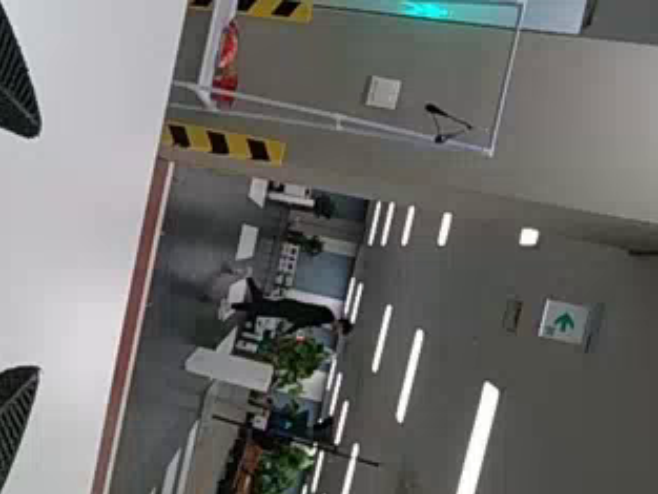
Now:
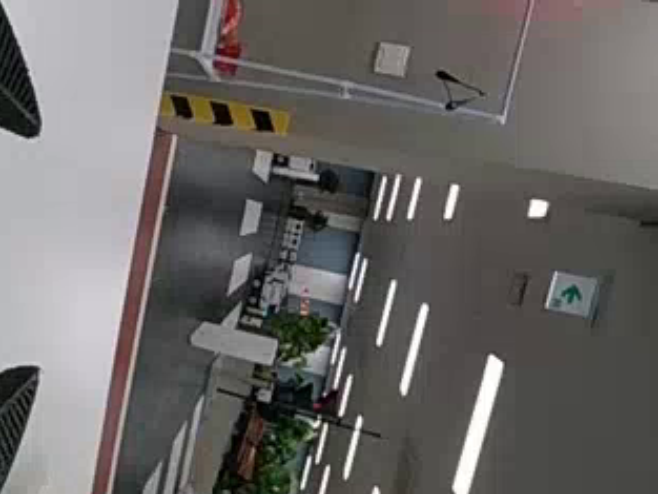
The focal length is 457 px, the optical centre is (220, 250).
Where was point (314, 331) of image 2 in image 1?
[310, 356]
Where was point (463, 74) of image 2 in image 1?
[452, 109]
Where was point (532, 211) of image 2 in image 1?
[523, 239]
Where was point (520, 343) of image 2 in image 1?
[516, 371]
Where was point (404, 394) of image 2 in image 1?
[401, 421]
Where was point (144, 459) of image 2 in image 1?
[137, 484]
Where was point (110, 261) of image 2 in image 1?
[108, 296]
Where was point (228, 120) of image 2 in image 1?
[224, 149]
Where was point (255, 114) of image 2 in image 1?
[251, 144]
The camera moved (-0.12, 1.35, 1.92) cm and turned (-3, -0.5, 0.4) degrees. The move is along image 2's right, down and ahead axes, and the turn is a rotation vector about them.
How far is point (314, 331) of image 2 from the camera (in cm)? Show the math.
Same point in image 1: (310, 356)
Lens distortion: small
Without the rotation = (310, 356) rotated by (3, 0.5, -0.4) degrees = (314, 331)
Shift in x = 314 - 314 = 0 px, too small to triangulate
Depth by eye ~ 926.5 cm
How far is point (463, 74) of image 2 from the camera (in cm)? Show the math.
Same point in image 1: (452, 109)
Lens distortion: small
Without the rotation = (452, 109) rotated by (3, 0.5, -0.4) degrees = (460, 80)
Shift in y = 80 - 74 = 6 px, too small to triangulate
Depth by eye ~ 180.3 cm
